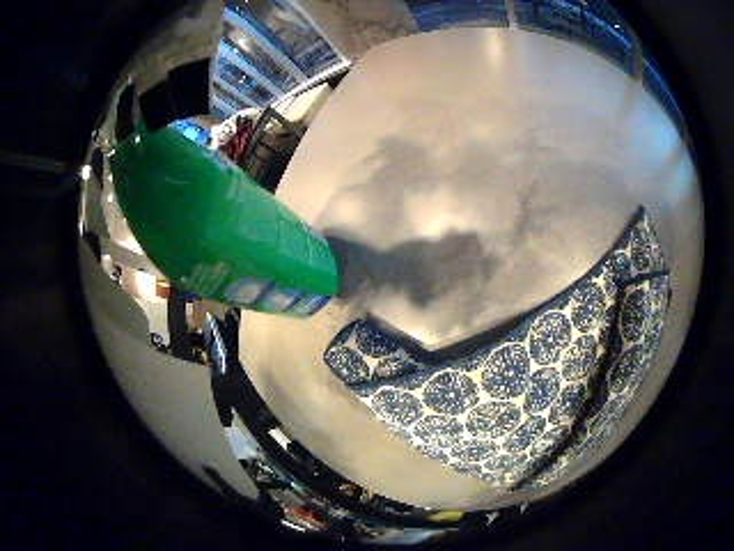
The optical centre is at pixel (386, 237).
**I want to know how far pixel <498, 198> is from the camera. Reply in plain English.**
From the viewpoint of this photo, pixel <498, 198> is 13.5 cm away.

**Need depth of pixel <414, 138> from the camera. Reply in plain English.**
Relative to the camera, pixel <414, 138> sits at a depth of 19.2 cm.

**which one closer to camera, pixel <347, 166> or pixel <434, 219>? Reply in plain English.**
Between pixel <434, 219> and pixel <347, 166>, the nearer to the camera turns out to be pixel <434, 219>.

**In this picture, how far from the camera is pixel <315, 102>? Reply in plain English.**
In camera coordinates, pixel <315, 102> has a depth of 124.7 cm.

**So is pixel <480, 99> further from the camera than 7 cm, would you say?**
Yep.

